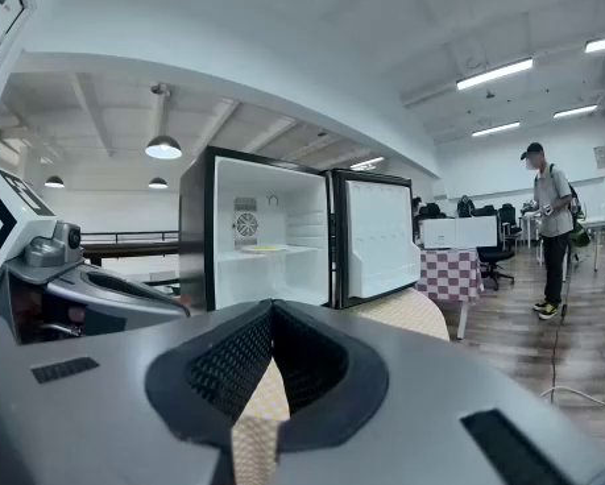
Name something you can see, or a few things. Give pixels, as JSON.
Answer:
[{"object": "plate", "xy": [265, 248]}]

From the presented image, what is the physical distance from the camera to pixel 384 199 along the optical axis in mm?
725

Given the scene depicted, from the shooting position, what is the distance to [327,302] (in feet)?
2.224

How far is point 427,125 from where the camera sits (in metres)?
4.093

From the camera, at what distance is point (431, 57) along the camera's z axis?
205.4 centimetres

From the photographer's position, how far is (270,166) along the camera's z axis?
491 mm

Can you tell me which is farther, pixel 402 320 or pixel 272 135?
pixel 272 135

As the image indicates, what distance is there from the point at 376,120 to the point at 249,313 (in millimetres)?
3176

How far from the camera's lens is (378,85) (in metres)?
2.646

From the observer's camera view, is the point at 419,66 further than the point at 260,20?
Yes

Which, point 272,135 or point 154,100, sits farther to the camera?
point 272,135

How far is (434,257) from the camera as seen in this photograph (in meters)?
1.542

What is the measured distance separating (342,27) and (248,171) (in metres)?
2.822

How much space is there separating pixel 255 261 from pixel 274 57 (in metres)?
1.845

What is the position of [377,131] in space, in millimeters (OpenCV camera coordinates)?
(1114, -1533, 2490)

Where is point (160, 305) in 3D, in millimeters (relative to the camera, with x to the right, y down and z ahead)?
(-101, 50, 124)

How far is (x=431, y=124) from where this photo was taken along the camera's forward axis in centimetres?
402.3

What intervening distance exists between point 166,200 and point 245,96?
13.968 ft
